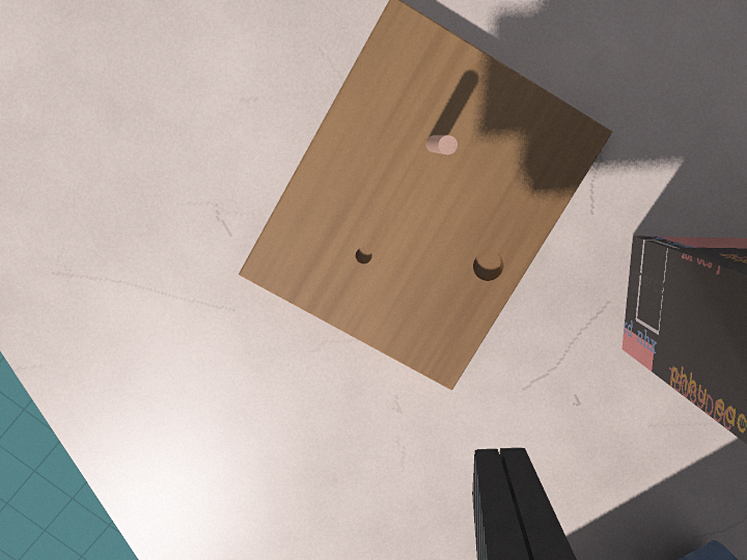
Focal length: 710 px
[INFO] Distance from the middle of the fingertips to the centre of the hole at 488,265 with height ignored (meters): 0.026
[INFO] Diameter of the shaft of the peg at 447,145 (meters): 0.004
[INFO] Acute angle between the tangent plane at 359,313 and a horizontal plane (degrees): 0
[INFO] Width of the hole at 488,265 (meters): 0.009
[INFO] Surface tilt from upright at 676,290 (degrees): 0
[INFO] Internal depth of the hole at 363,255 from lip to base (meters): 0.003
